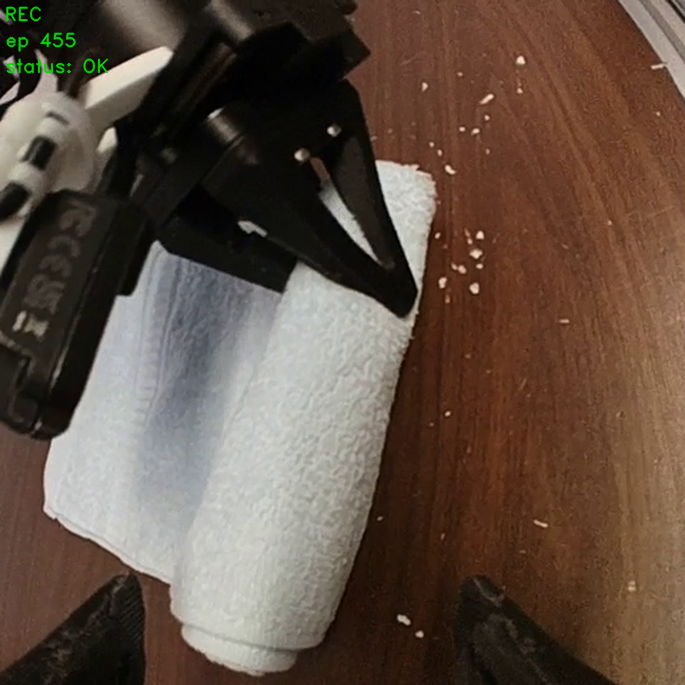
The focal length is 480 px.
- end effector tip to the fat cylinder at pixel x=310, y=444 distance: 5 centimetres.
